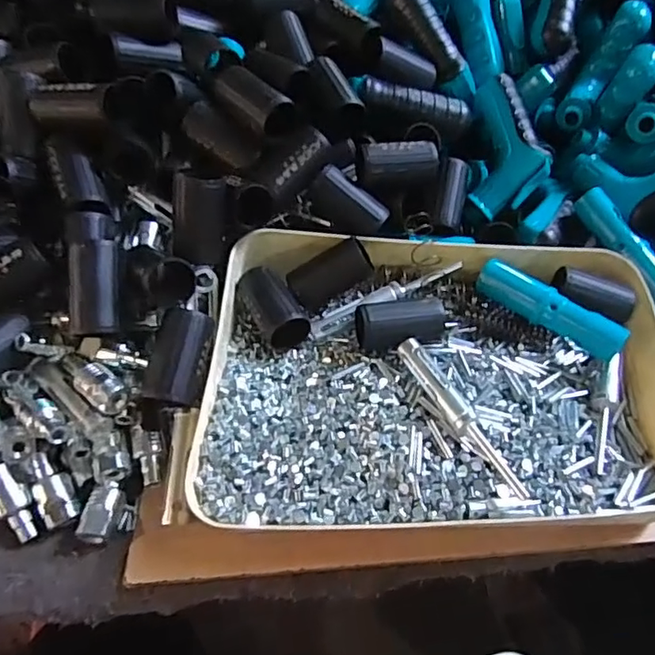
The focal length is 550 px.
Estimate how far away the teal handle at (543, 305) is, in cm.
42.8
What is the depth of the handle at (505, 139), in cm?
49.3
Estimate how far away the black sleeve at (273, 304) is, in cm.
40.8
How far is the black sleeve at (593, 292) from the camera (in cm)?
43.8
